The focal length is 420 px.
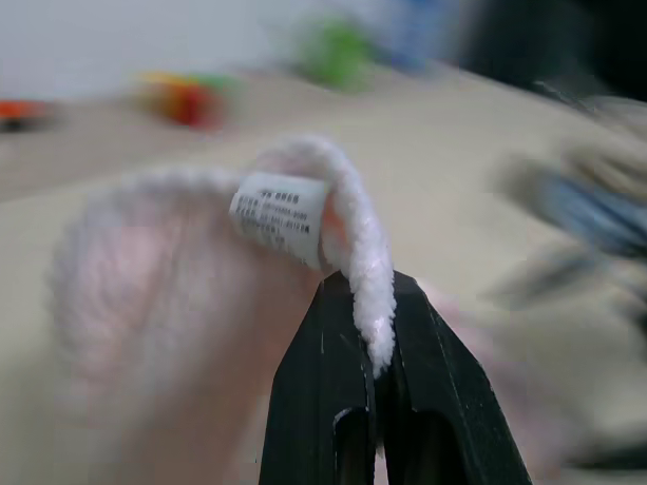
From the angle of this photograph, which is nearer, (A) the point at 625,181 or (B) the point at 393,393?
(B) the point at 393,393

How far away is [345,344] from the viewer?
0.063 meters

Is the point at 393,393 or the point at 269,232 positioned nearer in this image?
the point at 393,393

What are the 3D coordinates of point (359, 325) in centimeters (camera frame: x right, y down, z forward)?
(0.6, 1.3, 6.6)

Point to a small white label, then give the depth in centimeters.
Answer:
[277, 217], 9.6 centimeters

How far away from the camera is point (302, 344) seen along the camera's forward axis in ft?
0.209

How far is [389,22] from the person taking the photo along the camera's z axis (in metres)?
0.817

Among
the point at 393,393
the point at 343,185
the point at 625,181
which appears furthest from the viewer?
the point at 625,181

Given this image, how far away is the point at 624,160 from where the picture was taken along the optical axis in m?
0.349

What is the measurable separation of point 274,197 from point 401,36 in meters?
0.784

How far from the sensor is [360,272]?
72 mm

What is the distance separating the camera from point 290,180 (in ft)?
0.321

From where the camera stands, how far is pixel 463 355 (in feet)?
0.210

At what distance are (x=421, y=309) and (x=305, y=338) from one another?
2.0 centimetres

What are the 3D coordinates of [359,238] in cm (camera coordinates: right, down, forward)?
(0.7, -0.1, 7.6)

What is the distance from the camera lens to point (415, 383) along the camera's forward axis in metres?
0.060

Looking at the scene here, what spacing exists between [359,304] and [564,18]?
1.079 metres
